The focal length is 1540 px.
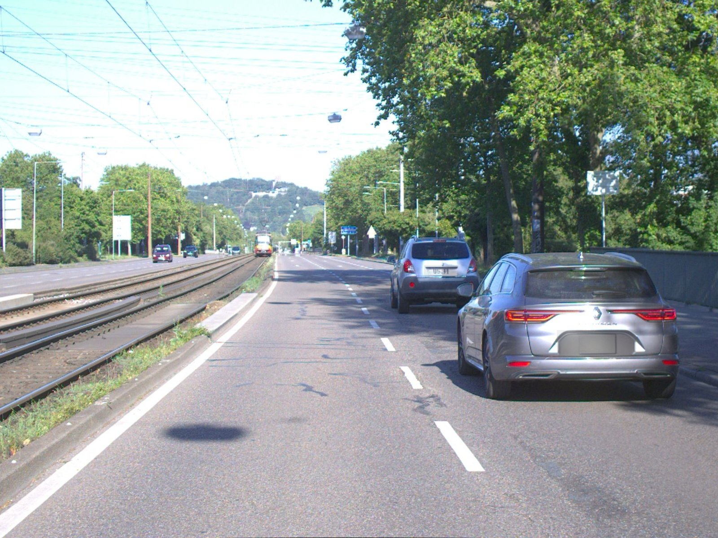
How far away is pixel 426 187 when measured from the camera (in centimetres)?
7663

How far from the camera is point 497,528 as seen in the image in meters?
8.37

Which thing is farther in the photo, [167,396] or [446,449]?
[167,396]

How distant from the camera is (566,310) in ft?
44.9

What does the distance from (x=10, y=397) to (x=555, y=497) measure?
29.9ft

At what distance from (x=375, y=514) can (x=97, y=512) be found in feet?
5.14

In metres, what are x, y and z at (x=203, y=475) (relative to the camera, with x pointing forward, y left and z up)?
(10.12, 1.02, -1.35)

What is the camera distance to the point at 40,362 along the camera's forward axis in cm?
2160

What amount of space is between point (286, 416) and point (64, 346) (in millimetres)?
11398

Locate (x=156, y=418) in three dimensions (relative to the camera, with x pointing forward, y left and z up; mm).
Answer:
(13245, 1743, -1280)

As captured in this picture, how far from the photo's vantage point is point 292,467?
10.5m

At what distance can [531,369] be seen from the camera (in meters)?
13.7

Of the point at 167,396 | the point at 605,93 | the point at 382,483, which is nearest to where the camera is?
the point at 382,483

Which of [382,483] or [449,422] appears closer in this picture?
[382,483]

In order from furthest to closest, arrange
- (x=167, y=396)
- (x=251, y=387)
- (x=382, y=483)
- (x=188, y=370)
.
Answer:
(x=188, y=370), (x=251, y=387), (x=167, y=396), (x=382, y=483)

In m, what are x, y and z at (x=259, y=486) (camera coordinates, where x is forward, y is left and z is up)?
(9.76, 0.63, -1.37)

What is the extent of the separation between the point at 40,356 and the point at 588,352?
1093cm

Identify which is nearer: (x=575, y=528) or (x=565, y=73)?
(x=575, y=528)

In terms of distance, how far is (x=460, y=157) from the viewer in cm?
7385

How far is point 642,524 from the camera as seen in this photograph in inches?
338

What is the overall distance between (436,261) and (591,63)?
1298 cm

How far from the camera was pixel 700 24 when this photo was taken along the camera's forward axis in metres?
52.1

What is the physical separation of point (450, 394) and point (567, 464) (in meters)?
4.89
